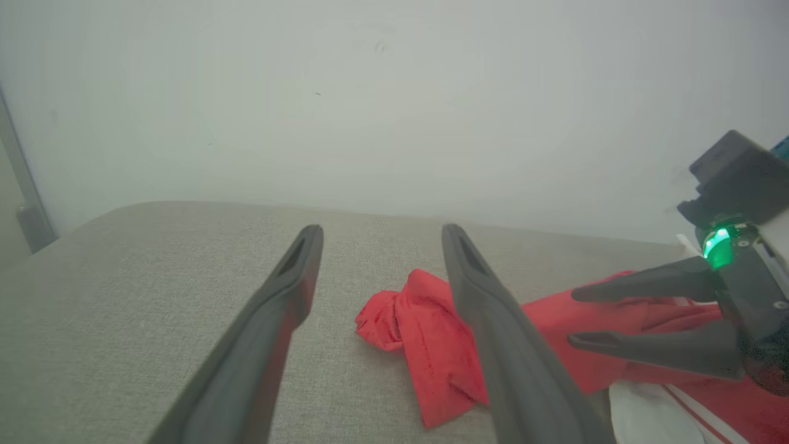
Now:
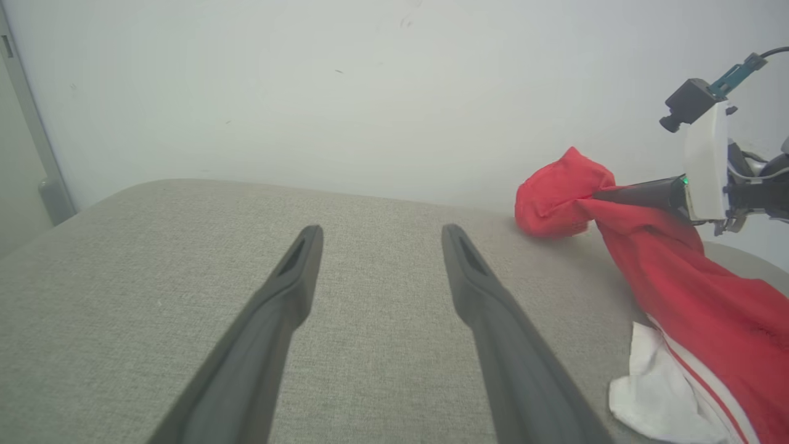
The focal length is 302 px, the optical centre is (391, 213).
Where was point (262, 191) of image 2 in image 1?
[244, 211]
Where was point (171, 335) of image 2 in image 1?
[154, 355]
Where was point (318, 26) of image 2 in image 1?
[296, 51]
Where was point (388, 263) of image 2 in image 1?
[366, 277]
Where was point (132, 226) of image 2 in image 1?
[114, 250]
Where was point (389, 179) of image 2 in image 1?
[369, 195]
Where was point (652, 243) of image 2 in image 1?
moved
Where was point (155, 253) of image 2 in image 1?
[137, 276]
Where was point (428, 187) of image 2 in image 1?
[408, 202]
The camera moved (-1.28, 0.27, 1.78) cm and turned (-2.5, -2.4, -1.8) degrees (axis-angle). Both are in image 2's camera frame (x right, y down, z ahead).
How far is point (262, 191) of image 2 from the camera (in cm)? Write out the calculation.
Match in image 1: (244, 211)
Lens distortion: small
Without the rotation = (244, 211) rotated by (2.5, 2.4, 1.8) degrees = (259, 194)
Parallax in x = 259 - 262 = -3 px, too small to triangulate
Depth ≈ 43.6 cm
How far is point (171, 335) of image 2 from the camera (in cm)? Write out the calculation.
Match in image 1: (154, 355)
Lens distortion: too large to triangulate
Depth ≈ 21.8 cm
